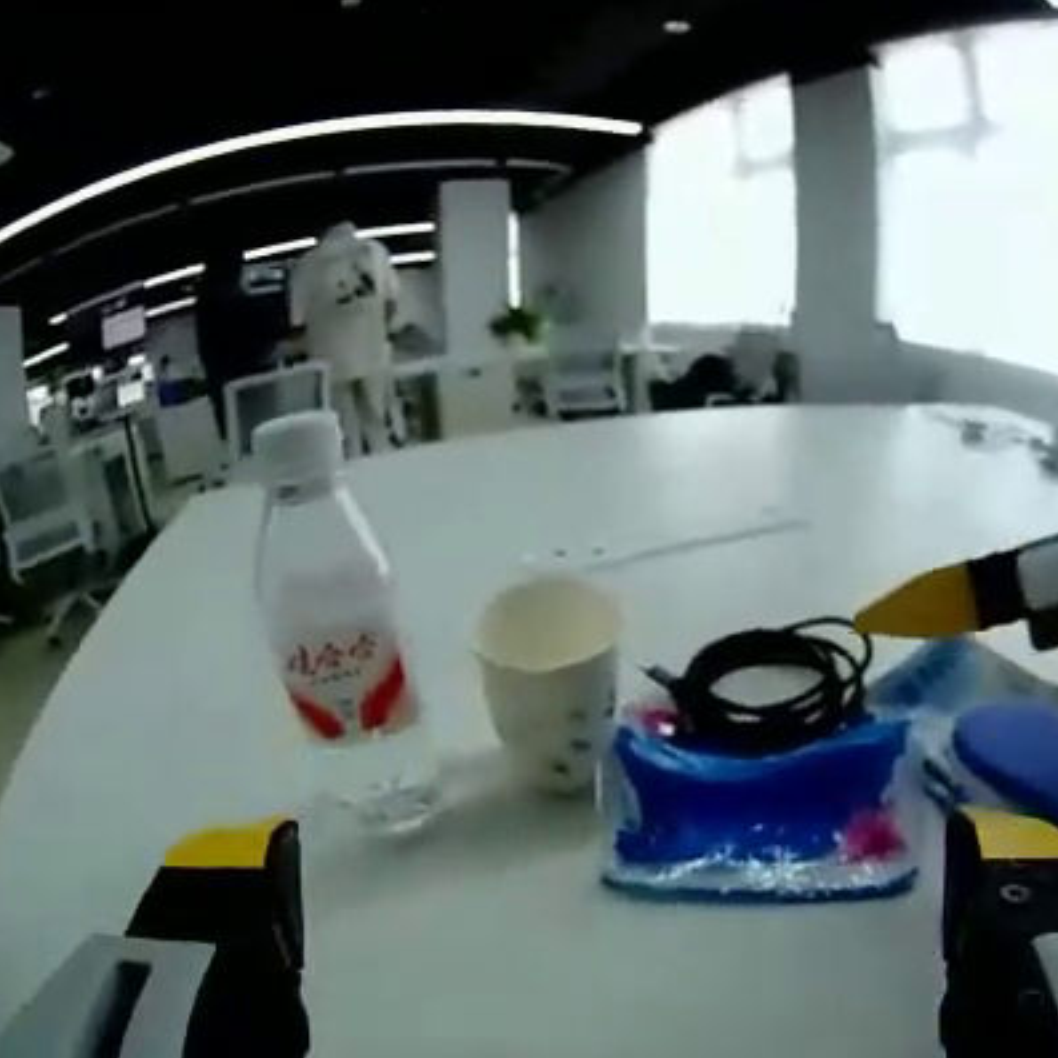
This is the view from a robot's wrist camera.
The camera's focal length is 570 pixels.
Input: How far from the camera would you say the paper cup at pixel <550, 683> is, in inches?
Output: 8.2 in
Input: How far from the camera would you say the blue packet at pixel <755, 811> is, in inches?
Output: 8.7 in
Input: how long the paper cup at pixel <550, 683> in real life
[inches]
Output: 3.9 in
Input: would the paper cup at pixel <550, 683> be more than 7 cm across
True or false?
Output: false
